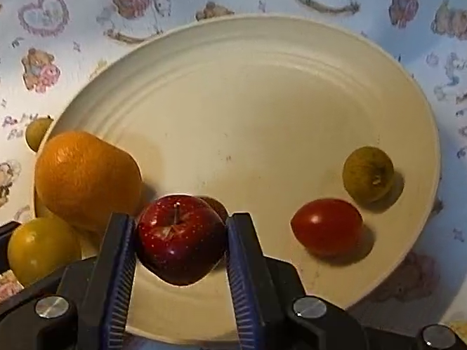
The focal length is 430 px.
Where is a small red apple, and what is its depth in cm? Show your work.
Pixel: (181, 235)
Endpoints: (148, 206), (211, 269)
Size in the image = sqrt((211 - 148)^2 + (269 - 206)^2) = 89 px
True size ≈ 2.5 cm
Depth = focal length * true size / size in the image = 430 * 2.5 / 89 = 12.1 cm
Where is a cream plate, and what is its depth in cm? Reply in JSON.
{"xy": [248, 111], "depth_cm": 23.2}
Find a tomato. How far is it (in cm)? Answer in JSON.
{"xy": [326, 225], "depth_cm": 15.6}
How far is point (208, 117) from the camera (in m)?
0.237
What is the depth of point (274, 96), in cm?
23.3
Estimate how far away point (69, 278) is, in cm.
9.1
